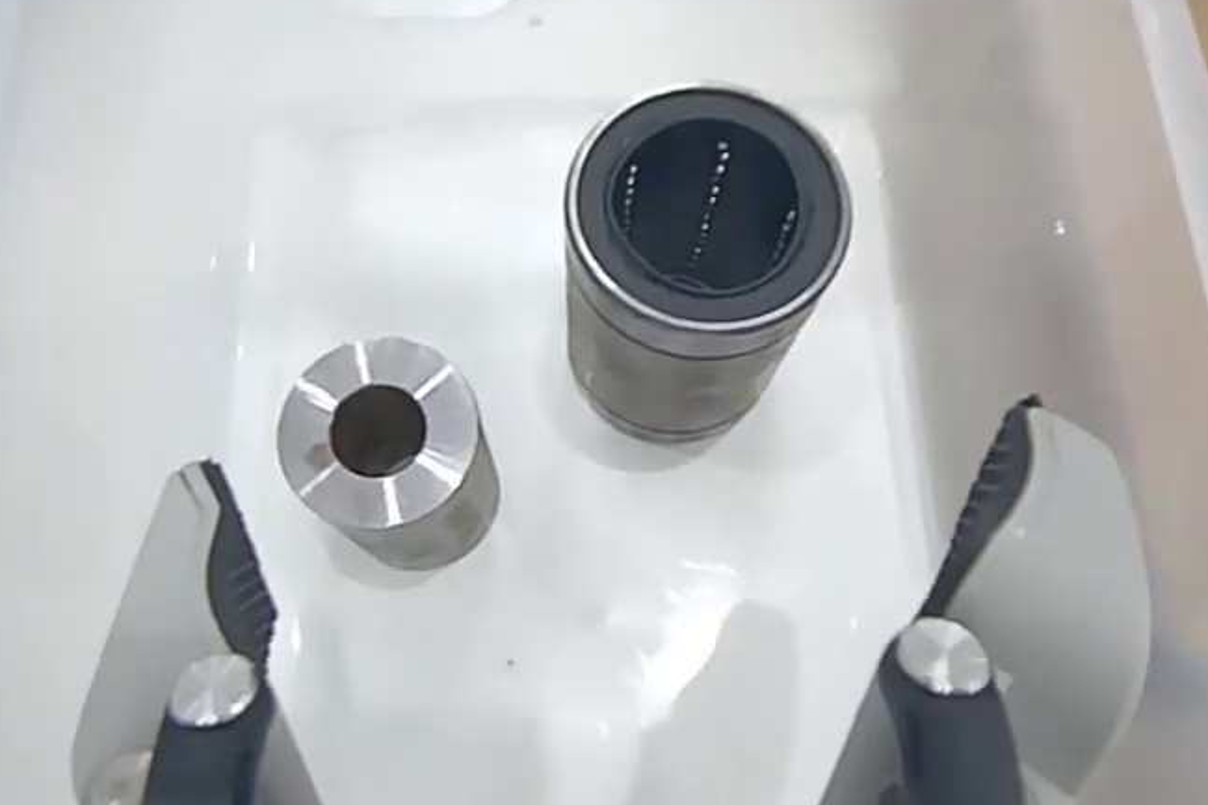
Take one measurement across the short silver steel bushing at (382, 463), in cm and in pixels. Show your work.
Physical size ≈ 3.6 cm
Edge pixels: (326, 520), (465, 381)
Size in pixels = √((465 - 326)² + (520 - 381)²) = 197 px
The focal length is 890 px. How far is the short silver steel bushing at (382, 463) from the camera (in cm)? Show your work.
Depth = focal length · physical size / size in pixels = 890 · 3.6 / 197 = 16.3 cm
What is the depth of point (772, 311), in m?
0.152
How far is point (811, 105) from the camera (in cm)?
23.9
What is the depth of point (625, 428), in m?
0.213
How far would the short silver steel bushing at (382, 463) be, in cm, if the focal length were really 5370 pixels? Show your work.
Depth = focal length · physical size / size in pixels = 5370 · 3.6 / 197 = 98.1 cm
